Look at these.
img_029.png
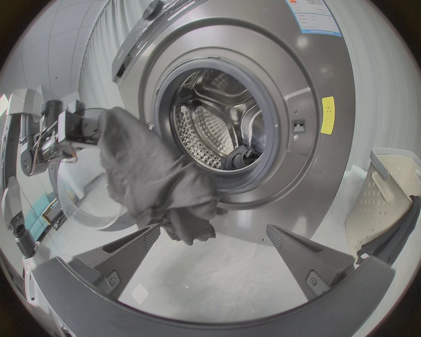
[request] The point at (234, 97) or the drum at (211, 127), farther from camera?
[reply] drum at (211, 127)
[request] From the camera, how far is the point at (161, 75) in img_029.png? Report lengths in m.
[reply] 0.21
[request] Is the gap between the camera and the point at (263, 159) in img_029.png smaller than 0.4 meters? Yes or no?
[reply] yes
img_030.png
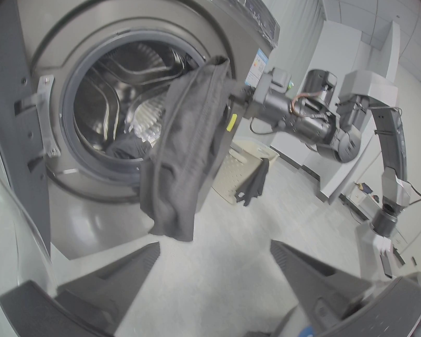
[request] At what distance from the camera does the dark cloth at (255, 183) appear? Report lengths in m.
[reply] 0.66
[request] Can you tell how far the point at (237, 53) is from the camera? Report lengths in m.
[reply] 0.26
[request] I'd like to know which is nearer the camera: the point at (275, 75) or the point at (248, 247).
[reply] point at (275, 75)
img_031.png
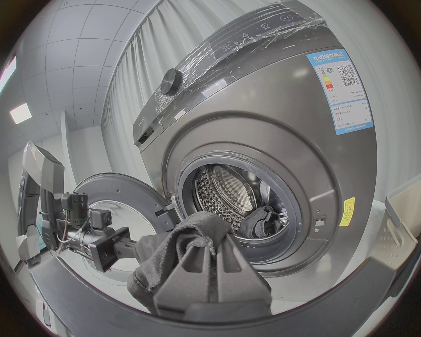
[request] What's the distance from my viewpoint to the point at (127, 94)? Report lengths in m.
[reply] 1.33
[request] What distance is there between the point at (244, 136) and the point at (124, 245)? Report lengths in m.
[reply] 0.27
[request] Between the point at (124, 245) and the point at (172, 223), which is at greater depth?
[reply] point at (172, 223)
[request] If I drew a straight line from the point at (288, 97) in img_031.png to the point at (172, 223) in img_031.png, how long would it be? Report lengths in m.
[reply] 0.42
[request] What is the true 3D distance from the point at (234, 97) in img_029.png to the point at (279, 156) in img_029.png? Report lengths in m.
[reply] 0.35
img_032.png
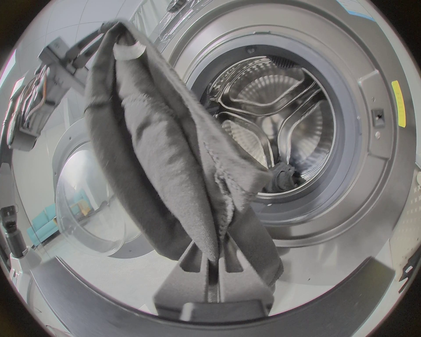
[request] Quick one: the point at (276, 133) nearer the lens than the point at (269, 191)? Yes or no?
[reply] no
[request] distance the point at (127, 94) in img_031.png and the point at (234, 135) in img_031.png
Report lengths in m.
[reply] 2.08
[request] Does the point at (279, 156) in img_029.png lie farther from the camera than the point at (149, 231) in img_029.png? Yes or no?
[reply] yes
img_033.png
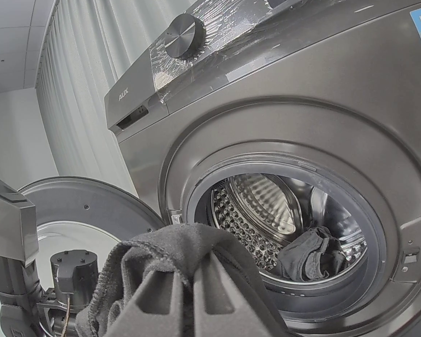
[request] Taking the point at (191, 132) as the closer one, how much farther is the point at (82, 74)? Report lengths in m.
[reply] 1.11
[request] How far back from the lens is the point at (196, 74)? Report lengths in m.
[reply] 0.22
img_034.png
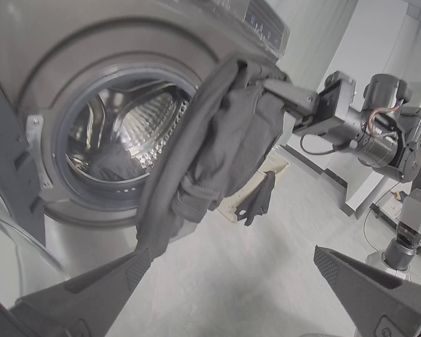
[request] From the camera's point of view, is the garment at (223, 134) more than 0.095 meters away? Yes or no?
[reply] yes
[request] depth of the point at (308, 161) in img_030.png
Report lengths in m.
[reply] 2.15
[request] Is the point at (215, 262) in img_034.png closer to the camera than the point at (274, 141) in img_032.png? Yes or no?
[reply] no
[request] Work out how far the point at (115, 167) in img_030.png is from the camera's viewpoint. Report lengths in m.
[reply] 0.29
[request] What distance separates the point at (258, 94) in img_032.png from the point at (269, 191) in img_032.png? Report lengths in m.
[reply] 0.34
